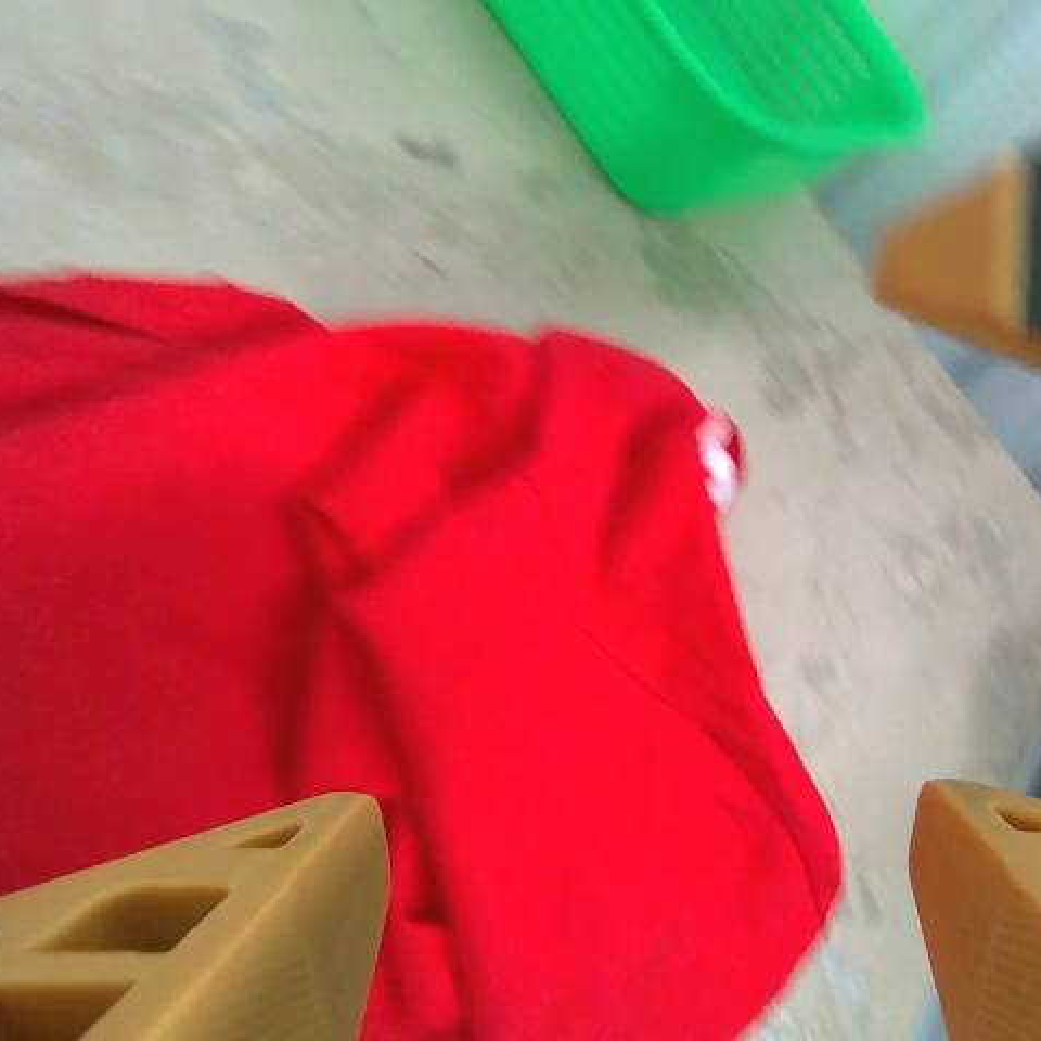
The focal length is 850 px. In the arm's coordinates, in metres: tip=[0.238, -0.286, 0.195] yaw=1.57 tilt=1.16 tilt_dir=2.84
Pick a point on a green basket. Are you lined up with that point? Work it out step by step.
Green basket: pixel (710, 87)
Where the gripper would land if it went straight down: (247, 980)
Gap right in the image ~ 0.086 m
Gap up in the image ~ 0.361 m
Image right, in the arm's axes = (cos(yaw), sin(yaw)) = (cos(1.57), sin(1.57)) = (0.001, 1.000)
Image up, in the arm's axes = (-sin(yaw), cos(yaw)) = (-1.000, 0.001)
Move = gap right * image right + gap up * image up = 0.086 * (0.001, 1.000) + 0.361 * (-1.000, 0.001) = (-0.361, 0.086) m
Target = tip + move = (0.238, -0.286) + (-0.361, 0.086) = (-0.123, -0.200) m
Distance to move = sqrt((-0.361)**2 + 0.086**2) = 0.371 m
Lined up (within 0.02 m)? 0.371 >= 0.02, so no
